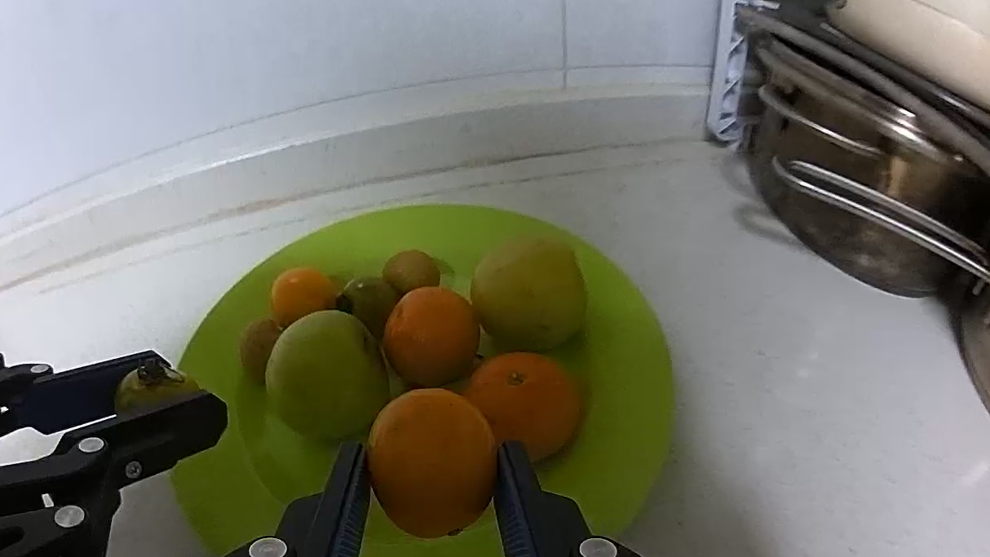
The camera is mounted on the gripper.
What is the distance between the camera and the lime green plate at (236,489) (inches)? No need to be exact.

It's roughly 7 inches from the lens.

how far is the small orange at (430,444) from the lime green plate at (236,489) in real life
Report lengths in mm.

About 114 millimetres, straight-line.

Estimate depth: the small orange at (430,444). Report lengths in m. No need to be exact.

Estimated at 0.11 metres.

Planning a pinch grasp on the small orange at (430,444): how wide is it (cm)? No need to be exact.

Around 3 centimetres, I'd say.

